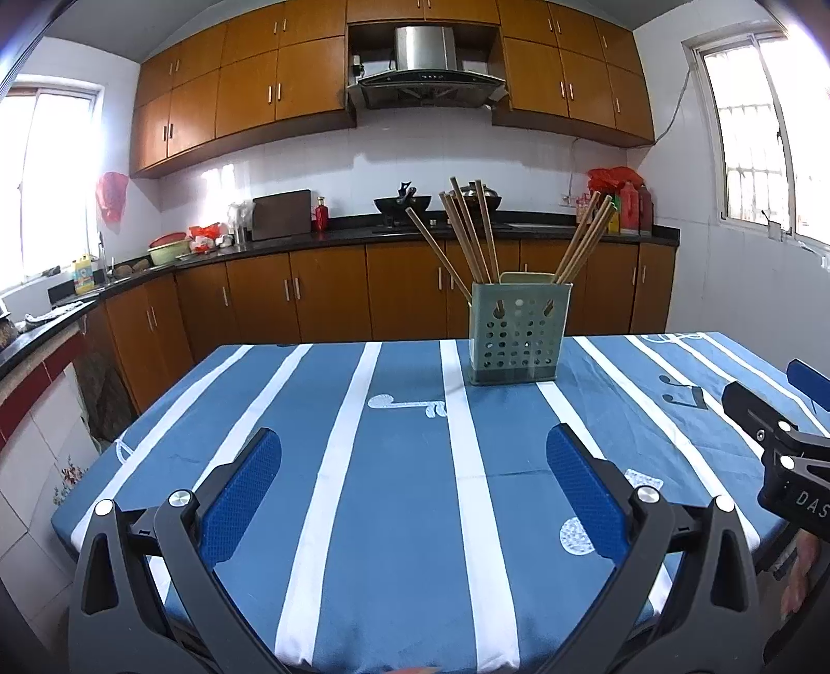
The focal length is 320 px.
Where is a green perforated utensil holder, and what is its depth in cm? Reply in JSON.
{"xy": [520, 314], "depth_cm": 39.5}
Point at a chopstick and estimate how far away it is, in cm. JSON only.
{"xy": [465, 214], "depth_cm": 33.1}
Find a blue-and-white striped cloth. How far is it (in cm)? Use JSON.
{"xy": [416, 530], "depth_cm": 22.3}
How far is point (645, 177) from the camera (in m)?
1.657
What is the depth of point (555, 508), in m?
0.228
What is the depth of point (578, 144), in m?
1.780
